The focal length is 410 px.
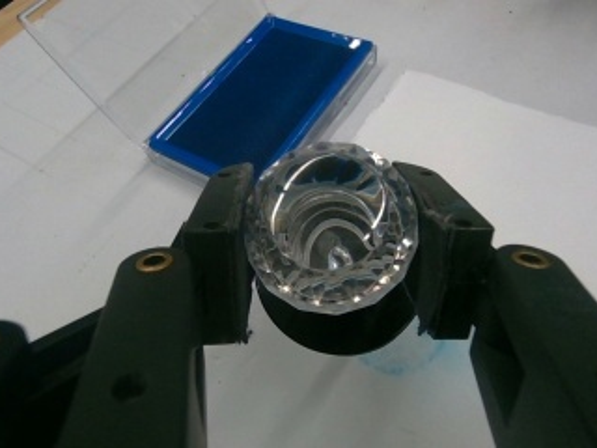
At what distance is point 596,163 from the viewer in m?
0.211

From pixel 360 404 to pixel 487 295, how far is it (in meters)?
0.110

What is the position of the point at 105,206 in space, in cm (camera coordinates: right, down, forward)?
(-11.6, -1.1, 24.2)

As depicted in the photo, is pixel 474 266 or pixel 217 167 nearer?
pixel 474 266

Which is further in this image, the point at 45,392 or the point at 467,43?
the point at 467,43

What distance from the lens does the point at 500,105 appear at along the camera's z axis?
0.239 metres

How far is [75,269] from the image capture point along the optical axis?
0.223 meters

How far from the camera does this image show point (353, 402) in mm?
170

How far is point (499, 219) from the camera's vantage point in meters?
0.202

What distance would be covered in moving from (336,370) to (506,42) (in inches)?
9.35

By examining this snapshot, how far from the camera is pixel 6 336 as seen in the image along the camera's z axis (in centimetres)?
6.1

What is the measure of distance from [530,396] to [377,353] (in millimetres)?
122

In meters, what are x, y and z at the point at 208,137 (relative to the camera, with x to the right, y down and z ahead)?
(-0.053, -0.051, 0.239)

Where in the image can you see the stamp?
(331, 228)

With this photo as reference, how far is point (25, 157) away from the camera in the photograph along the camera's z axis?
0.274 meters

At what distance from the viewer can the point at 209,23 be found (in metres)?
0.323

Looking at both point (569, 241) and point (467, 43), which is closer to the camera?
point (569, 241)

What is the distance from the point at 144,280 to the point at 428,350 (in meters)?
0.141
